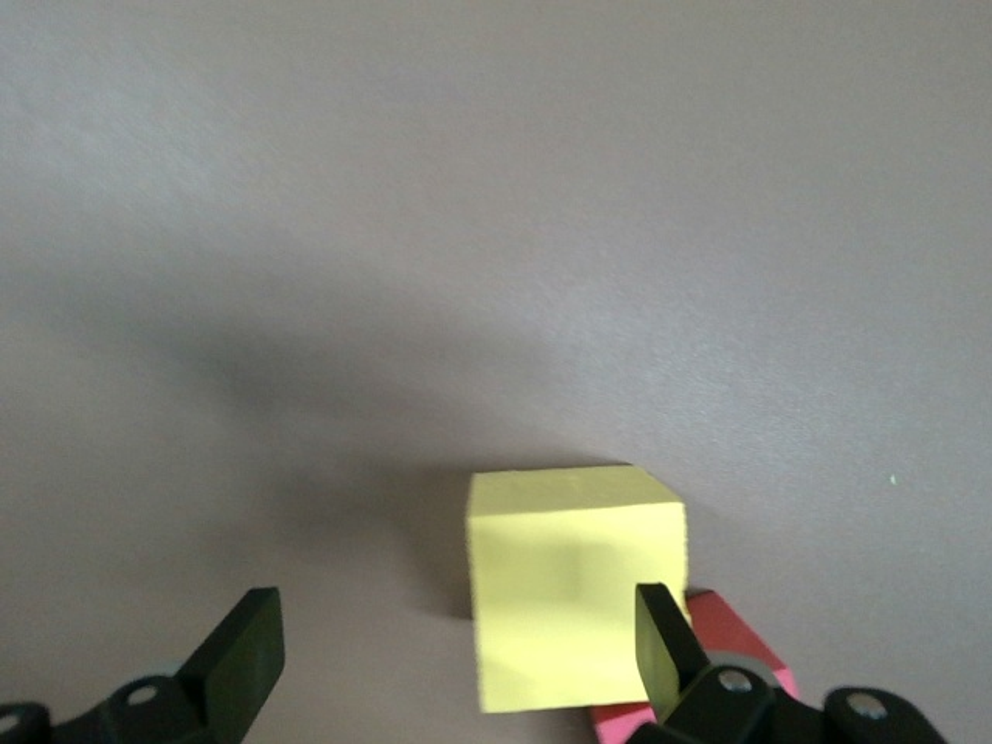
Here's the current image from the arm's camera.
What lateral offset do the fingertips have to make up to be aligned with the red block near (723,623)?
Right by 8.8 cm

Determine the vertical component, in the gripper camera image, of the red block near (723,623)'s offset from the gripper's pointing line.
Down by 3.1 cm

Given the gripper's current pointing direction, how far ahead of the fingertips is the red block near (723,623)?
Around 3.7 cm

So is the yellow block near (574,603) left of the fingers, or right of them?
Right

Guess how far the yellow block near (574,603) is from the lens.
Around 17.1 cm

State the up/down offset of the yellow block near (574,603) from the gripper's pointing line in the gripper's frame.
Down by 0.7 cm

